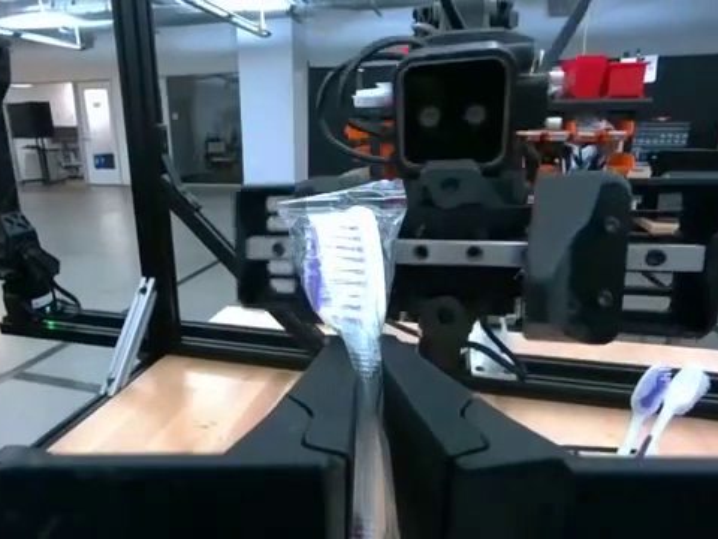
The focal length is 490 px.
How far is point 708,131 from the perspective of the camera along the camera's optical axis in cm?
413.5

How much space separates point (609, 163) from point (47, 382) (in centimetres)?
255.4

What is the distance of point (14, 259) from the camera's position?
625mm

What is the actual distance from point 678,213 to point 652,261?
0.066 ft

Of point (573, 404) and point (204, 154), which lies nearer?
point (573, 404)

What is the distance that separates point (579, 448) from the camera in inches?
18.48

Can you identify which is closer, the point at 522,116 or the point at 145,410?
the point at 522,116

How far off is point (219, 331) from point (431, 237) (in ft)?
1.689

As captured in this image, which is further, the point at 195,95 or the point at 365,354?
the point at 195,95

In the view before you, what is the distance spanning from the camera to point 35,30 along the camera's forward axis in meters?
4.260

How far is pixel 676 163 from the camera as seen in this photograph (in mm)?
1939

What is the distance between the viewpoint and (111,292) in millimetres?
2855

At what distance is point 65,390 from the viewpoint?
6.487ft

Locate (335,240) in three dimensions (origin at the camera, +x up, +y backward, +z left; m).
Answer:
(0.007, -0.108, 0.005)

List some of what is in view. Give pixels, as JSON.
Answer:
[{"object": "clear wrapper", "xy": [343, 262]}]

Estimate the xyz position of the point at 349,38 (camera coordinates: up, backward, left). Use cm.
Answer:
(224.3, -467.2, 10.3)

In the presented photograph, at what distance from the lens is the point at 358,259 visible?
10.6 centimetres

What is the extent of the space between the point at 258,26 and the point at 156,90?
4.729 meters
